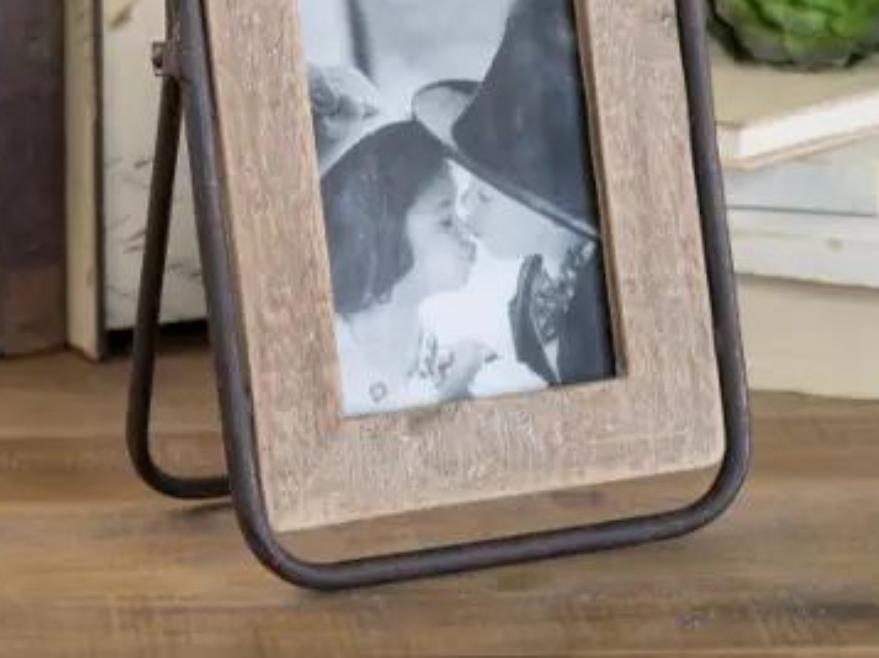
Input: Roughly how long would you say the black metal easel stand located at [151, 306] is?
Output: 14 cm
Input: The photo of couple kissing — depth?
Output: 129 cm
Input: Let me know the depth of the black metal easel stand located at [151, 306].
Output: 132 cm
Input: Give an estimate of the distance between the picture frame located at [284, 178] and the photo of couple kissing located at [461, 173].
Output: 6 cm
